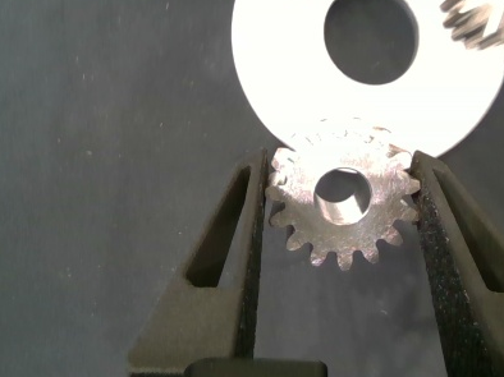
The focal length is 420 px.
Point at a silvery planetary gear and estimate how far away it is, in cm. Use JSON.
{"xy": [342, 226], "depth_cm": 11.4}
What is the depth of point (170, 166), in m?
0.21
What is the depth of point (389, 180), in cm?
11.1
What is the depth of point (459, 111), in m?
0.21
